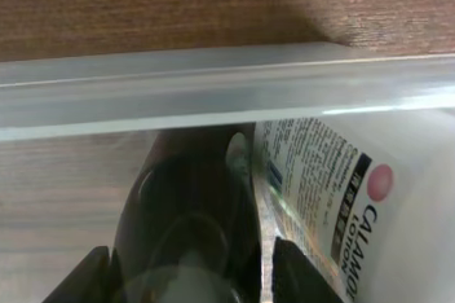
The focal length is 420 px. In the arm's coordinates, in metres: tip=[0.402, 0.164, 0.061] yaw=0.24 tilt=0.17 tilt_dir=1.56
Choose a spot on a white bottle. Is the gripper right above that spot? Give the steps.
White bottle: pixel (425, 232)
Where the gripper would land: (168, 157)
Error right in the picture ~ 0.037 m
Error up in the picture ~ 0.025 m (measured in the arm's xy plane; from this camera angle, the point appears below the landing spot)
Picture right, in the arm's axes = (cos(yaw), sin(yaw)) = (cos(0.24), sin(0.24)) = (0.971, 0.238)
Picture up, in the arm's axes = (-sin(yaw), cos(yaw)) = (-0.238, 0.971)
Move = error right * picture right + error up * picture up = 0.037 * (0.971, 0.238) + 0.025 * (-0.238, 0.971) = (0.030, 0.033) m
Target = tip + move = (0.402, 0.164) + (0.030, 0.033) = (0.432, 0.197) m
Distance to move = sqrt(0.030**2 + 0.033**2) = 0.045 m
Lined up (within 0.02 m)? 0.045 >= 0.02, so no
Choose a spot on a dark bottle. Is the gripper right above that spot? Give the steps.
Dark bottle: pixel (186, 207)
Where the gripper would land: (168, 157)
Error right in the picture ~ 0.002 m
Error up in the picture ~ 0.014 m (measured in the arm's xy plane; from this camera angle, the point appears below the landing spot)
Picture right, in the arm's axes = (cos(yaw), sin(yaw)) = (cos(0.24), sin(0.24)) = (0.971, 0.238)
Picture up, in the arm's axes = (-sin(yaw), cos(yaw)) = (-0.238, 0.971)
Move = error right * picture right + error up * picture up = 0.002 * (0.971, 0.238) + 0.014 * (-0.238, 0.971) = (-0.001, 0.014) m
Target = tip + move = (0.402, 0.164) + (-0.001, 0.014) = (0.401, 0.178) m
Distance to move = sqrt((-0.001)**2 + 0.014**2) = 0.014 m
Lined up (within 0.02 m)? 0.014 < 0.02, so yes
